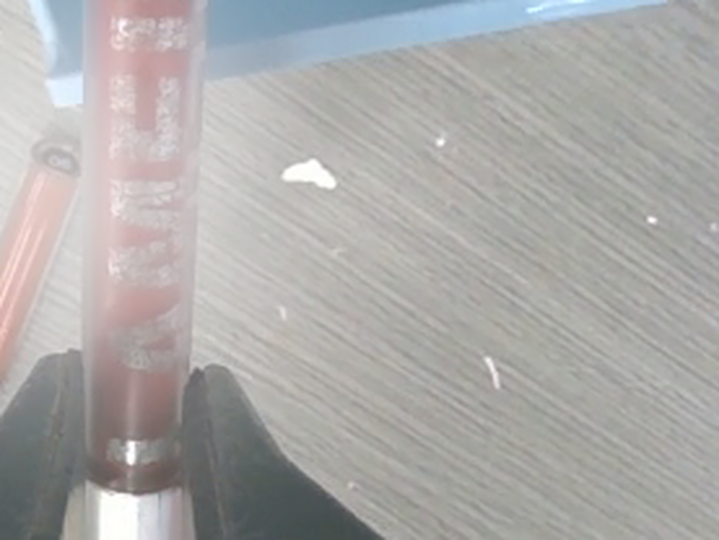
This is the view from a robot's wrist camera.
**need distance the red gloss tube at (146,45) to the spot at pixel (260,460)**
43 millimeters

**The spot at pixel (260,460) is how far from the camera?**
104 millimeters

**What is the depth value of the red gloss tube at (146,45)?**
111 millimeters

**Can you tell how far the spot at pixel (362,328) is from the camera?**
258 millimeters

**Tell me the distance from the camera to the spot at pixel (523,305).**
251 millimeters

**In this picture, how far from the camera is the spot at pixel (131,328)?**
126 millimeters

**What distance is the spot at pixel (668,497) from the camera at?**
284 millimeters

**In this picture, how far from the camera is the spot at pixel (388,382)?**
267 millimeters

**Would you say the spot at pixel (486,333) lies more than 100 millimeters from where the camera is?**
yep

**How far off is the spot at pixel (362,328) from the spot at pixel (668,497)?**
86 millimeters

